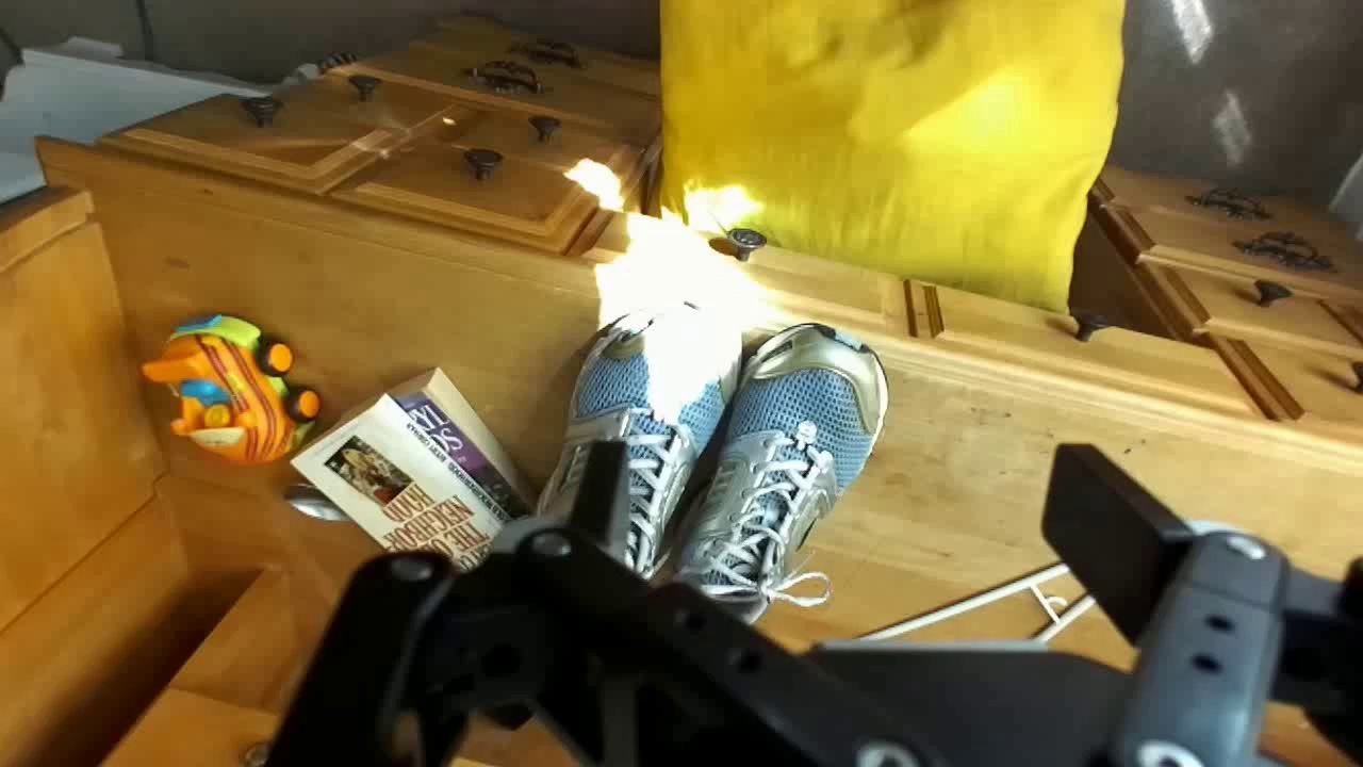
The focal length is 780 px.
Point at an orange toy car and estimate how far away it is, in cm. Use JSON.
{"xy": [228, 389], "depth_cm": 57.9}
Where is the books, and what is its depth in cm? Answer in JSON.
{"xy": [415, 470], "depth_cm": 59.7}
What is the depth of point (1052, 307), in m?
0.735
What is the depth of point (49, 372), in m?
0.566
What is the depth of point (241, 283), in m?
0.584
